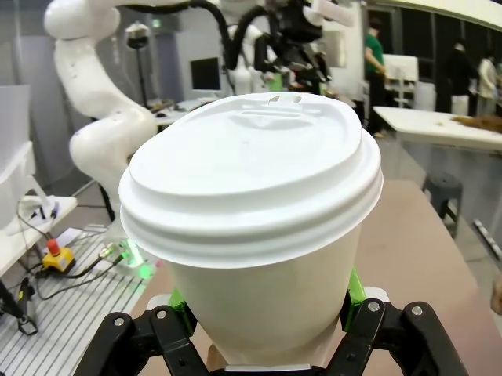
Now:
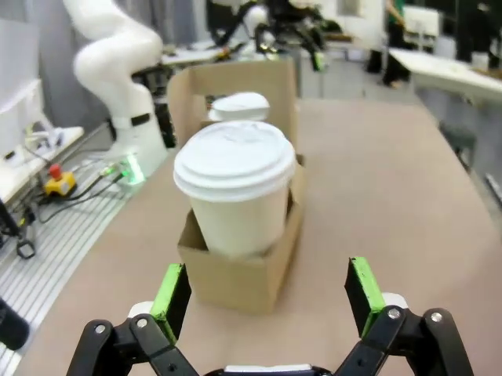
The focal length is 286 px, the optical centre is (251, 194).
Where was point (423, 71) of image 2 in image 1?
[409, 130]
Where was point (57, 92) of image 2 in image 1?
[46, 145]
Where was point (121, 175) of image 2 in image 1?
[121, 256]
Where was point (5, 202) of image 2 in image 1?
[3, 273]
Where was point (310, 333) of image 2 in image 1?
out of view
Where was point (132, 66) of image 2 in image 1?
[127, 149]
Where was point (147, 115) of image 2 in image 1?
hidden
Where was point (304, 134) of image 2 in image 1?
hidden
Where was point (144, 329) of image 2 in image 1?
on the gripper
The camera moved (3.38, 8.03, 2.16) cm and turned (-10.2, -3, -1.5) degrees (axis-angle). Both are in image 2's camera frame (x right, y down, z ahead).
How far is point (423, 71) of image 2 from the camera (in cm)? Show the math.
Same point in image 1: (409, 130)
Lens distortion: too large to triangulate
Estimated depth ≈ 114.5 cm
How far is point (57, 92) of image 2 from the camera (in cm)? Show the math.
Same point in image 1: (46, 145)
Lens distortion: too large to triangulate
Estimated depth ≈ 274.0 cm
